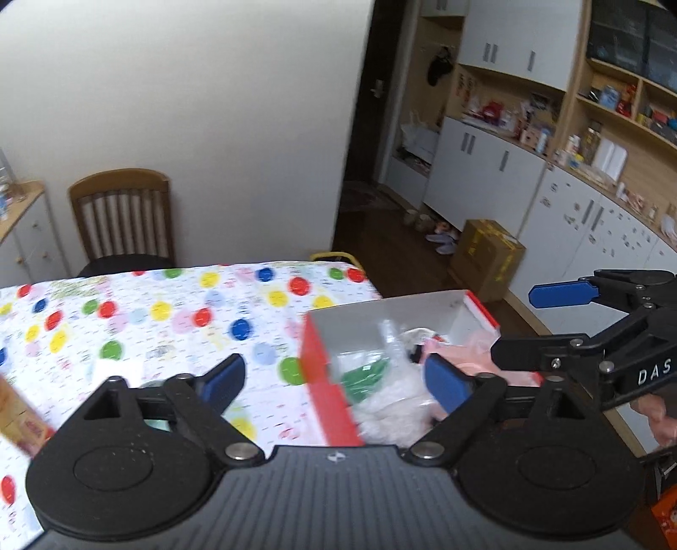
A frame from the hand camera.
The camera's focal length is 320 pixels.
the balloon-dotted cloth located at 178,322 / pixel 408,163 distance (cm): 258
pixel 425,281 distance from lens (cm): 191
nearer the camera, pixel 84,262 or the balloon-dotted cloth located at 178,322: balloon-dotted cloth located at 178,322
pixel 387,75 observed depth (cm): 243
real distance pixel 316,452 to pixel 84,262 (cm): 143
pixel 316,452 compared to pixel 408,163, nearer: pixel 316,452
